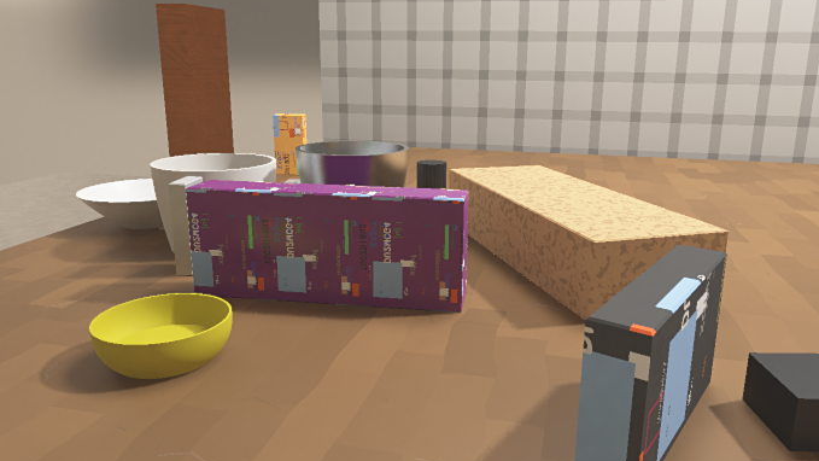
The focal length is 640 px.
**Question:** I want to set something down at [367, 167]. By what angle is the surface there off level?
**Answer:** 85°

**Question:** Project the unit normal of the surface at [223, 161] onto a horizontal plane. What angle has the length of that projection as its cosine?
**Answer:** 3°

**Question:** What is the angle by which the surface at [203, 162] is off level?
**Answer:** 87°

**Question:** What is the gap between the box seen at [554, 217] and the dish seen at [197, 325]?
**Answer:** 0.16 m

